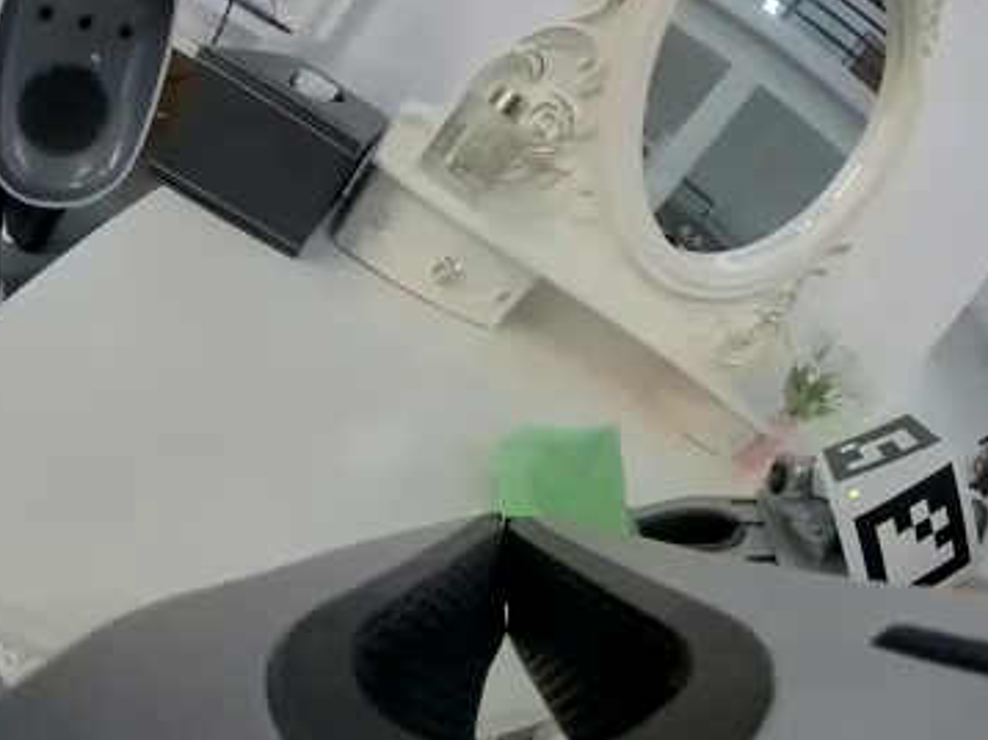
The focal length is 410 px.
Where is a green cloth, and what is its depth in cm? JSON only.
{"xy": [553, 473], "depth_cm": 21.5}
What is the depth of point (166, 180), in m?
0.232
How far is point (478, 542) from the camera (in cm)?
9.1
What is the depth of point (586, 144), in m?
0.441
